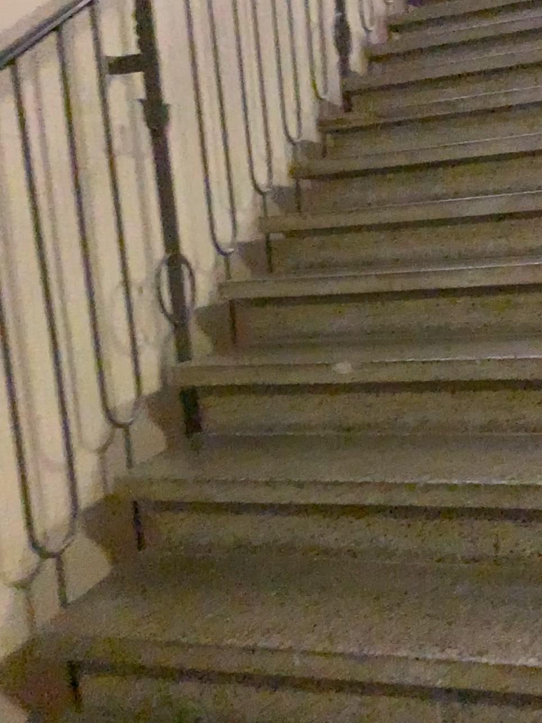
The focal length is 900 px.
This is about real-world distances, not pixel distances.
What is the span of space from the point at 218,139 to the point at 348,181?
0.47m

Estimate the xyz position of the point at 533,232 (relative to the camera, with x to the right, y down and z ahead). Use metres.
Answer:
(0.66, -0.32, 2.21)

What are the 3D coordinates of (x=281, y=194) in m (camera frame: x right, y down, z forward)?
(0.03, -0.53, 2.82)

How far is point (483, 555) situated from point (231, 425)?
2.20 ft

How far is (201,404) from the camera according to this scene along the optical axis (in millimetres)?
2092

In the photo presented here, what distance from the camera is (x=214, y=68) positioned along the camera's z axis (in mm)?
2564

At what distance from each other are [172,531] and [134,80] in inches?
43.2

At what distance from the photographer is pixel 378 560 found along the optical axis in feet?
5.33

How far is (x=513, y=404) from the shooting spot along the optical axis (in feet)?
6.00

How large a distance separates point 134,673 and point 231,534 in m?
0.34

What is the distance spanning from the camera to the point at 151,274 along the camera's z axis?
2.27 m

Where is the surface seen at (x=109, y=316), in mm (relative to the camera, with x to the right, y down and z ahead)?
(-367, -103, 2062)

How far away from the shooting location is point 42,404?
1.82m

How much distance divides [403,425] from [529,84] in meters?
1.62

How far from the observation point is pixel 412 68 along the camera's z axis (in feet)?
11.1

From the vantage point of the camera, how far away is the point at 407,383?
1.95 m

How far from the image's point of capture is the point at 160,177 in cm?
231

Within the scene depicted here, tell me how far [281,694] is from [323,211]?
1582 mm
